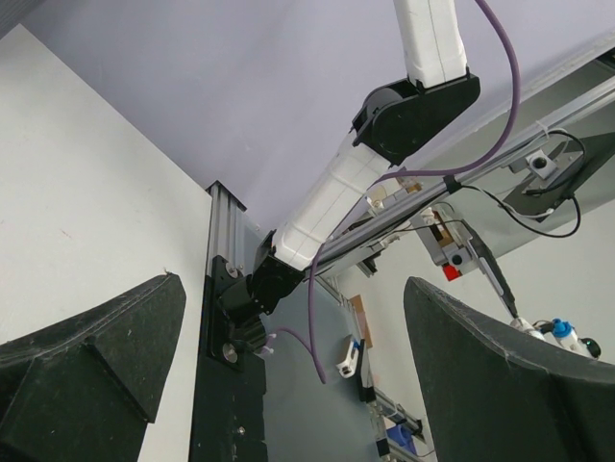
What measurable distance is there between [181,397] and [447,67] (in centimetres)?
47.8

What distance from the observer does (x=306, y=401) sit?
2.360 feet

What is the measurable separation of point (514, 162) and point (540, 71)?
179 mm

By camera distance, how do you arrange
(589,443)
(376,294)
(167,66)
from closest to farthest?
(589,443) → (167,66) → (376,294)

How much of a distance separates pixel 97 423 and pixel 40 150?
508 millimetres

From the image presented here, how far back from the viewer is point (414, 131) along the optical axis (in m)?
0.479

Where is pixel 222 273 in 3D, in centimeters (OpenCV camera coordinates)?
(-13.9, 7.0, 68.2)

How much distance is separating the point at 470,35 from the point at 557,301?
203.3 centimetres

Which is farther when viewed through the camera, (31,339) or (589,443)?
(31,339)

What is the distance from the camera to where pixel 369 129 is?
486 mm

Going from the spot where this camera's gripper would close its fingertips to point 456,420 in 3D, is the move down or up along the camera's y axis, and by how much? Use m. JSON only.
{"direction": "down", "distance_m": 0.025}

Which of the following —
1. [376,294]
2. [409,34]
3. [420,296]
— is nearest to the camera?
[420,296]

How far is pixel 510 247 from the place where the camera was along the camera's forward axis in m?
2.611

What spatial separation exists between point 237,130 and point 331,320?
0.505m

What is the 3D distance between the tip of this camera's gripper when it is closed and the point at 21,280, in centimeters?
35.7

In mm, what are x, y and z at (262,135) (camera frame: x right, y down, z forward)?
(-87, -186, 814)

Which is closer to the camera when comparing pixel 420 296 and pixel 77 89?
pixel 420 296

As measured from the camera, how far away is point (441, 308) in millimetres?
107

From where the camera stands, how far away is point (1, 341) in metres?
0.345

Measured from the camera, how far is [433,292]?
4.66 inches

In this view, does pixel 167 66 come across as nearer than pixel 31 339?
No

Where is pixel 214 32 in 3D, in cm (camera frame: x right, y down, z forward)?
(-15.2, -32.6, 68.5)

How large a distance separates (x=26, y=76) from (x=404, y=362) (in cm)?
239.4

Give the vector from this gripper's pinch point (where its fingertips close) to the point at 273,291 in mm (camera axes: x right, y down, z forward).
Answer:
(-44, 69, 459)

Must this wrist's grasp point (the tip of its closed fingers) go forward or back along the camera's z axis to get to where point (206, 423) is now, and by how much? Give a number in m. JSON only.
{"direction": "forward", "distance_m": 0.342}

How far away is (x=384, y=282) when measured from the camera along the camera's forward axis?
287.3 centimetres

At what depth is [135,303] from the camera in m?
0.109
